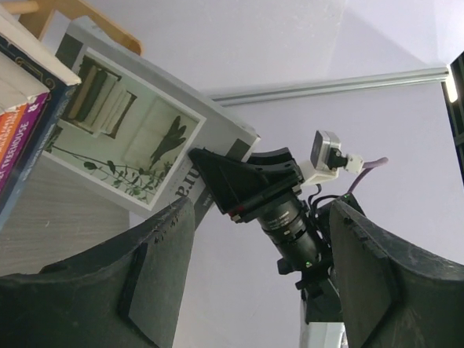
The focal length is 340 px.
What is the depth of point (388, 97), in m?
0.992
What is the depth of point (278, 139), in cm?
97.3
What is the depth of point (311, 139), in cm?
97.2
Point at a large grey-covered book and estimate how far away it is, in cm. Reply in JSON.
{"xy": [142, 118], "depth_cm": 36.5}
